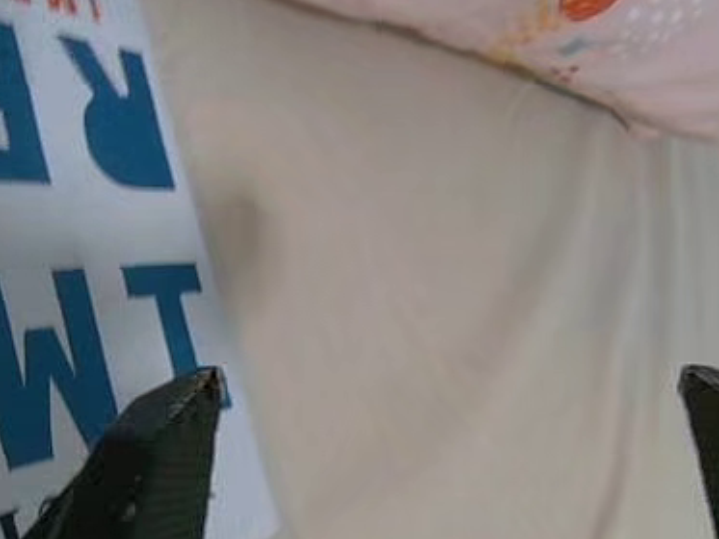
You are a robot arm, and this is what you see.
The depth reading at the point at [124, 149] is 17.4 centimetres.
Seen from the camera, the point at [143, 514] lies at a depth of 7.6 centimetres.
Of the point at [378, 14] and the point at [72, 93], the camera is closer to the point at [72, 93].
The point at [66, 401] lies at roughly 14.6 centimetres from the camera.
